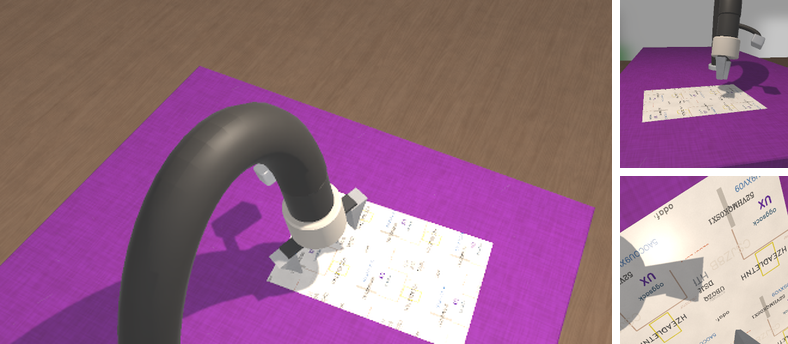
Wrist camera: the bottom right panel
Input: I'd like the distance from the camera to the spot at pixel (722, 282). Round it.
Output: roughly 17 cm
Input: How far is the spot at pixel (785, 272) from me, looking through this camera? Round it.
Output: roughly 20 cm
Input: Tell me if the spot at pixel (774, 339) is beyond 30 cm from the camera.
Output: no
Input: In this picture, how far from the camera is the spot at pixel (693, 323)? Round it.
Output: roughly 17 cm
